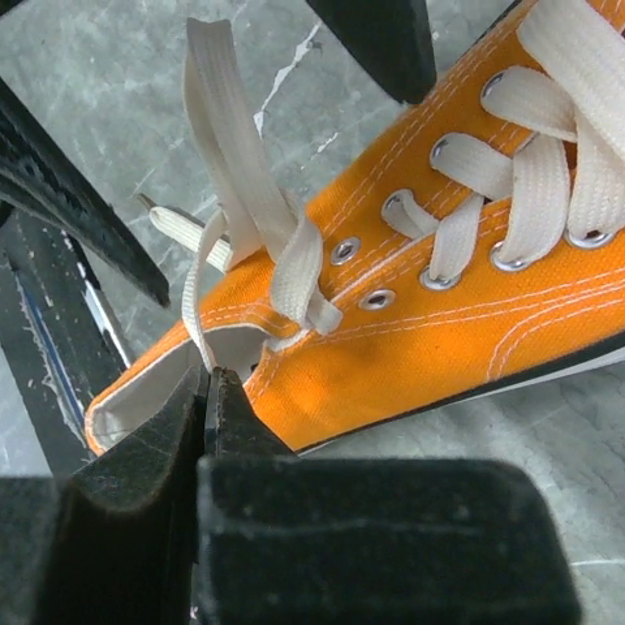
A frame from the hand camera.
Q: Is the lowest eyelet near (x=378, y=300) left or right of the fingertips from this viewpoint?
A: right
Q: Toward which side of the picture must the shoe near (x=542, y=233) be pushed to come into line with the gripper?
A: left
